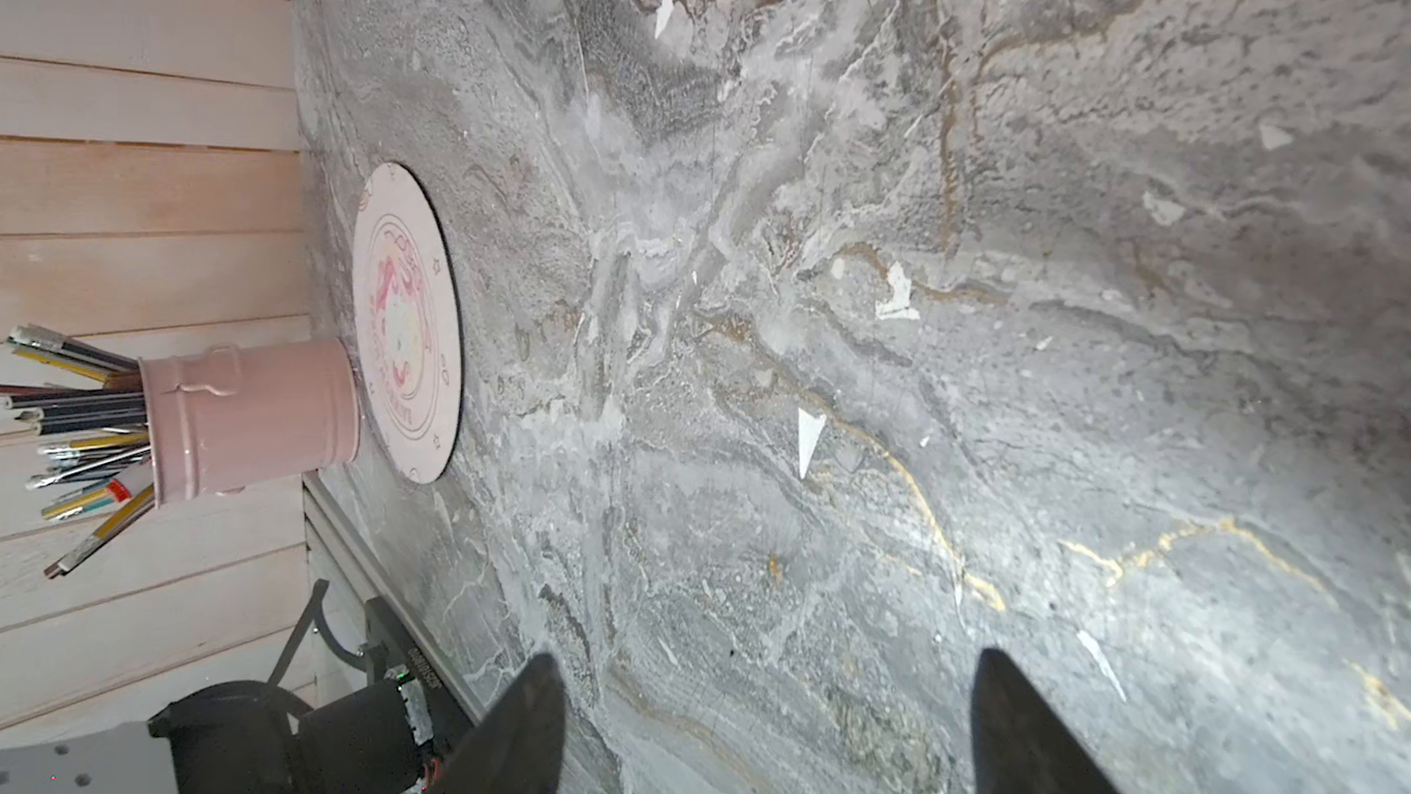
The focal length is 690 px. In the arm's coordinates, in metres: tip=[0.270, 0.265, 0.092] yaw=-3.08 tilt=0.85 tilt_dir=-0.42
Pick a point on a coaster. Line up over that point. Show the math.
Coaster: at (402, 286)
Going straight down, the gripper lands at: (1041, 519)
Offset right in the picture: about -0.395 m
Offset up in the picture: about 0.019 m
Picture right, in the arm's axes = (cos(yaw), sin(yaw)) = (cos(-3.08), sin(-3.08)) = (-0.998, -0.062)
Picture up, in the arm's axes = (-sin(yaw), cos(yaw)) = (0.062, -0.998)
Move = offset right * picture right + offset up * picture up = -0.395 * (-0.998, -0.062) + 0.019 * (0.062, -0.998) = (0.395, 0.006) m
Target = tip + move = (0.270, 0.265) + (0.395, 0.006) = (0.665, 0.271) m
Length of the move = sqrt(0.395^2 + 0.006^2) = 0.395 m
Already lined up (within 0.02 m)? 0.395 >= 0.02, so no
